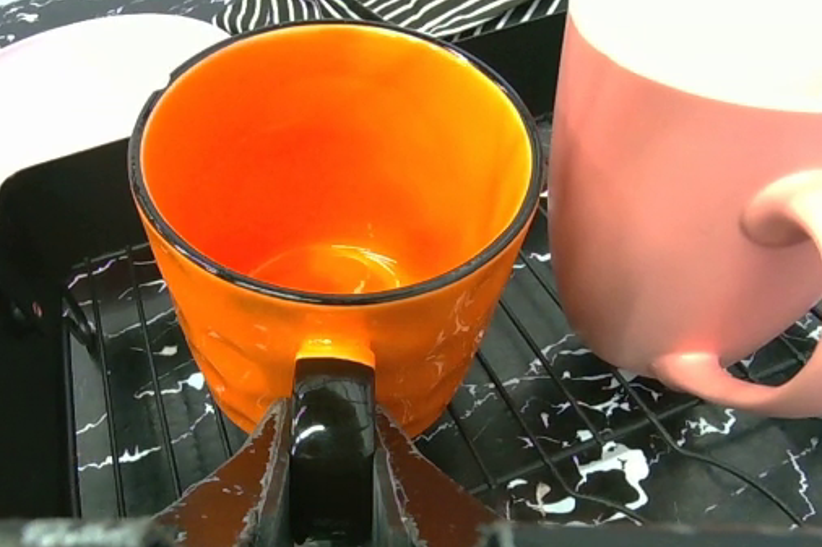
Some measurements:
Prompt: Does forward motion of 2 inches put the gripper's fingertips on the far side of the point level with the orange cup?
Response: No

Prompt: Thinking about the orange cup, would the pink plate located at (62, 91) need to go farther away from the camera or closer to the camera to end up in the same spot?
Response: Closer

Prompt: If the pink plate located at (62, 91) had to go to where the cream-pink mug located at (700, 163) is, what would the move be in the camera's left/right, up/down and forward/back directions?
Response: Right by 9.5 inches, then down by 4.5 inches, then back by 10.4 inches

